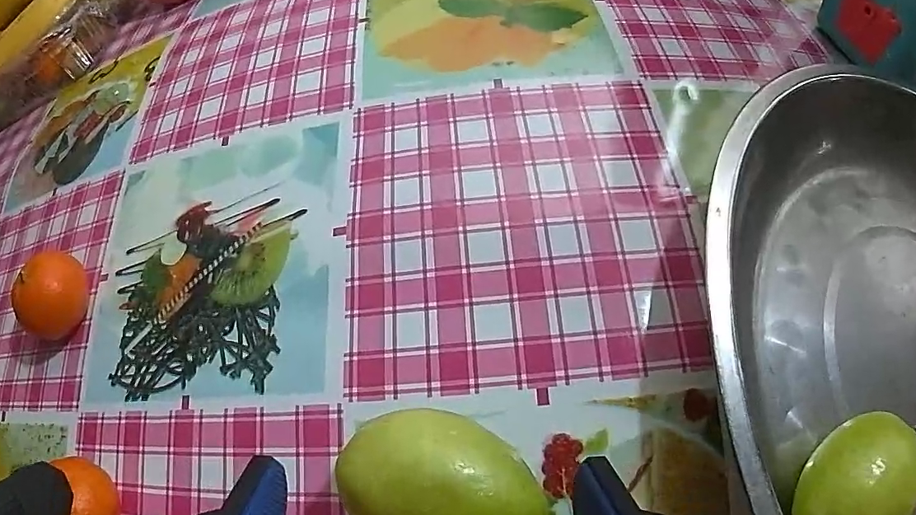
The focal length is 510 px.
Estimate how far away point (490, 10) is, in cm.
20.8
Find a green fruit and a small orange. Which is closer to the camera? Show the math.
Green fruit: at (434, 486), depth: about 11.2 cm
Small orange: at (49, 292), depth: about 16.8 cm
Comparison: 11.2 < 16.8
Closer: green fruit
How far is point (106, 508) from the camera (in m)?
0.14
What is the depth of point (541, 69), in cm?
19.0
